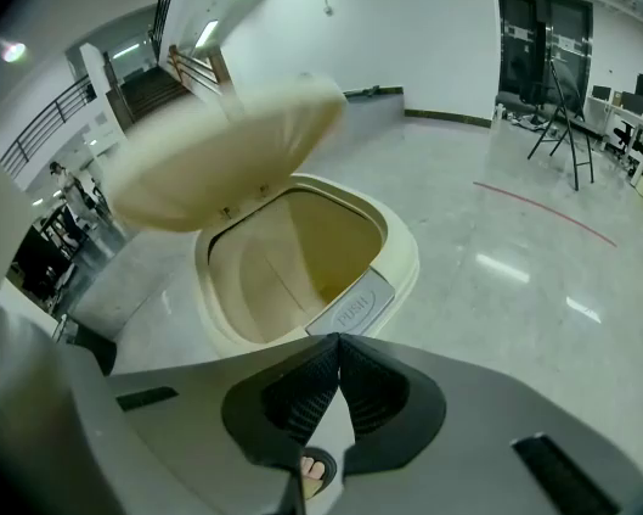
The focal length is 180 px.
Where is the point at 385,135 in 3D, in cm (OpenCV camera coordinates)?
(56.6, -110.8, 140.7)

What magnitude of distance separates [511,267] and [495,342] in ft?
0.90

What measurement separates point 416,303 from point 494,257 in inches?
13.24

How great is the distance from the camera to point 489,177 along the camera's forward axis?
0.72 metres

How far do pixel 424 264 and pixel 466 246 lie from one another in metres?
0.18

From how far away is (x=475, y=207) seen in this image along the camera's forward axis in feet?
2.03

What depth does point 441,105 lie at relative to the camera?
54.33 inches

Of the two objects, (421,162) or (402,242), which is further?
(421,162)

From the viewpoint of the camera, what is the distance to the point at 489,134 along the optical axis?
1.08 m

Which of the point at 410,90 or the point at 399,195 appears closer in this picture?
the point at 399,195

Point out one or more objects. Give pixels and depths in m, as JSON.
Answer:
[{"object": "grey PUSH button", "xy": [354, 306], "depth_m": 0.130}]

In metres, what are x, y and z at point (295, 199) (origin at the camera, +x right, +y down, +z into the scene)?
(-0.044, -0.098, 0.302)

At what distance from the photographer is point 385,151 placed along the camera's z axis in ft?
3.83

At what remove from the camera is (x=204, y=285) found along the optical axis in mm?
184

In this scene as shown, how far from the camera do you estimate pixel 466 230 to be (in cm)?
56.6

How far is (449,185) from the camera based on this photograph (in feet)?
2.46

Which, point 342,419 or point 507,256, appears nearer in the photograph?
point 342,419

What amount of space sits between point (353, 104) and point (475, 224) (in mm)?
1656
